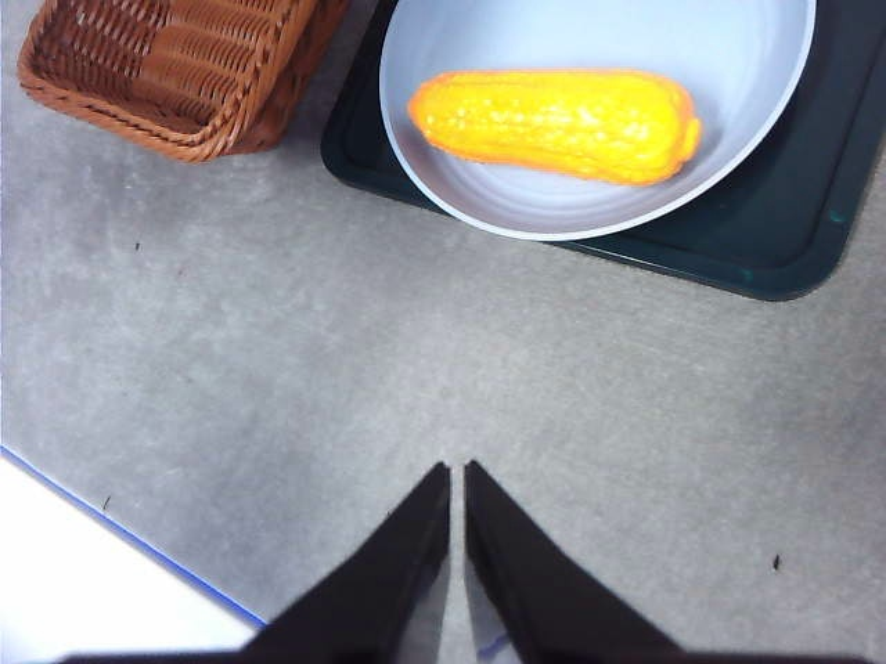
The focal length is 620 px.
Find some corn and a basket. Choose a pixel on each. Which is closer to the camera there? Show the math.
Corn: pixel (613, 125), depth ≈ 25.8 cm
Basket: pixel (195, 79), depth ≈ 40.5 cm
Compare the depths: 25.8 < 40.5
Answer: corn
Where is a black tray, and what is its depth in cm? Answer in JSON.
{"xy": [764, 235], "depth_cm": 27.0}
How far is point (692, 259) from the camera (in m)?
0.276
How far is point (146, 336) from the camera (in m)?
0.383
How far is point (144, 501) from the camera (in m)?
0.357
